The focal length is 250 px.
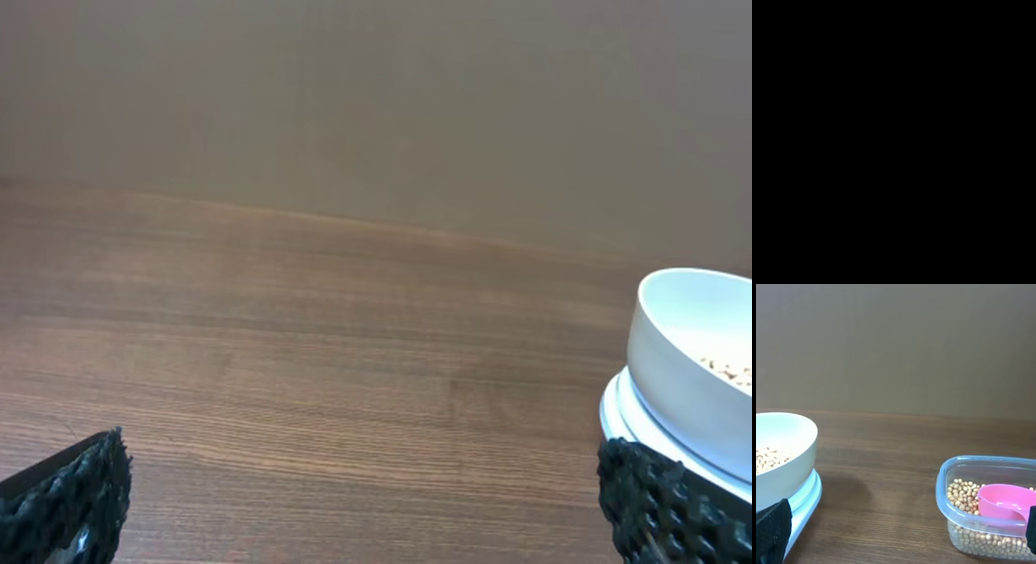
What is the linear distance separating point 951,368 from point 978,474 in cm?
31.3

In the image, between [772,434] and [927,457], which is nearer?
[772,434]

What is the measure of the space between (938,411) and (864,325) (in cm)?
26.5

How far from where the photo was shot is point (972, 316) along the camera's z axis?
1.704 feet

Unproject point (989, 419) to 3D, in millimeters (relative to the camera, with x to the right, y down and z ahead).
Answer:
(229, -11, 604)

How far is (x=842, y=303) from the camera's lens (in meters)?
0.553

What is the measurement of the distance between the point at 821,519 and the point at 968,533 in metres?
0.193

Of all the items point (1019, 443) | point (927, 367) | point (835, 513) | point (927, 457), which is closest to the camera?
point (835, 513)

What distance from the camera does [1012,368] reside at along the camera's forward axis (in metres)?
0.550

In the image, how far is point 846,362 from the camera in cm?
60.9

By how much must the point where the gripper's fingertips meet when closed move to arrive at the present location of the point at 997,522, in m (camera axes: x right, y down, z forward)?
(0.089, 0.058, 0.136)

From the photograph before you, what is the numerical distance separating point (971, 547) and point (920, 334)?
43.9 centimetres

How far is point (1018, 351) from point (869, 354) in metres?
0.335

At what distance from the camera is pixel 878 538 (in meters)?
0.307

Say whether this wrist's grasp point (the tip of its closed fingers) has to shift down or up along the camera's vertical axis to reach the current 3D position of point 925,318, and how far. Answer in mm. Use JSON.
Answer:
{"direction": "up", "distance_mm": 261}

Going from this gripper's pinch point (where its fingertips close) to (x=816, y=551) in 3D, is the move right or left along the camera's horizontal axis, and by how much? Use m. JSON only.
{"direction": "left", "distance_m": 0.098}

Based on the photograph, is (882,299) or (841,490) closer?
(841,490)

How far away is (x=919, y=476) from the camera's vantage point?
0.414 m

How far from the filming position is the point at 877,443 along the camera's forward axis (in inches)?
20.32

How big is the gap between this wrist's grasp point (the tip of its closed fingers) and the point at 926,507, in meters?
0.271

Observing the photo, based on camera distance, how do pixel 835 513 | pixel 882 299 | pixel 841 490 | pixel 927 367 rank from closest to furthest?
pixel 835 513
pixel 841 490
pixel 882 299
pixel 927 367

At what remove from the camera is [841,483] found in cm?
40.5

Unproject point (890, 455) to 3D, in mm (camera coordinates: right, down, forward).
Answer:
(-8, 59, 473)

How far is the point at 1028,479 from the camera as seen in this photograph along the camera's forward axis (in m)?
0.319

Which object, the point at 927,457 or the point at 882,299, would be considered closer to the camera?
the point at 927,457

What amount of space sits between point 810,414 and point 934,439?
12.92 inches

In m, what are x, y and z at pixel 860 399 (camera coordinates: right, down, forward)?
(-0.088, -0.062, 0.644)
